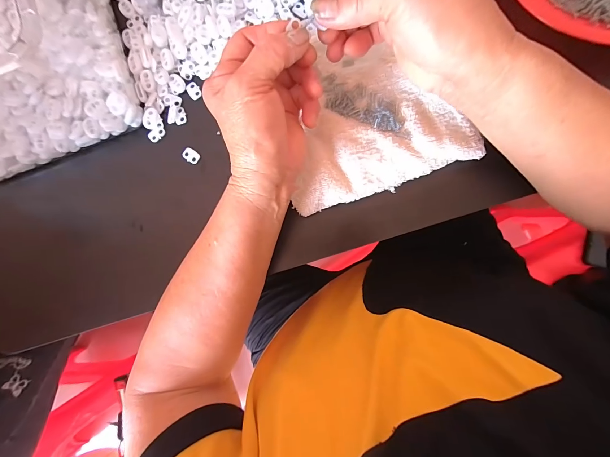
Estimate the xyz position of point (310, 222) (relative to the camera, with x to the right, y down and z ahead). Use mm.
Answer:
(5, -6, 290)

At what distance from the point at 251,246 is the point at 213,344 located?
0.311 feet

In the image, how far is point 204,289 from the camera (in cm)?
23.4

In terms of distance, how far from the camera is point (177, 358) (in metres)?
0.242

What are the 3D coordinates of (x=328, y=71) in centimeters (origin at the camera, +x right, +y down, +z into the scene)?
(2.3, -15.7, 28.5)

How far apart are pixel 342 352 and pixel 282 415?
65 millimetres

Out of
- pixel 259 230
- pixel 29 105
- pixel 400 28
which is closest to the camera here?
pixel 400 28

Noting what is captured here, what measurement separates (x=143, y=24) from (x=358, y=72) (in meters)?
0.251

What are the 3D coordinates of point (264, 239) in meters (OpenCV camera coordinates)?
(-0.034, 0.009, 0.242)

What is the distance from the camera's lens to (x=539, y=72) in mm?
173

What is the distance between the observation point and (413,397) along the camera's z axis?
18.4cm

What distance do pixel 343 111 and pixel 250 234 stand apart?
152mm

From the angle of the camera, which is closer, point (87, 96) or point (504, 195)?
point (504, 195)

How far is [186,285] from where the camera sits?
0.239 metres

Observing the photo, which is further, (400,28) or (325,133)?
(325,133)

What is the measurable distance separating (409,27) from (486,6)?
42 mm

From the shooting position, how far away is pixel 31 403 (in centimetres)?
57.0

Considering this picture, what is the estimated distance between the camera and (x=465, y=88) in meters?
0.191

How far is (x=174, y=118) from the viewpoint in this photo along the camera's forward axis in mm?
311

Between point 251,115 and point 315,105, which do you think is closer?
point 251,115

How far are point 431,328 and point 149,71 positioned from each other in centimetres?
37.1

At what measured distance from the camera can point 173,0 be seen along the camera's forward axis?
30.4 centimetres

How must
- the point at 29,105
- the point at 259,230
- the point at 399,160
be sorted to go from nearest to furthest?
the point at 259,230 → the point at 399,160 → the point at 29,105
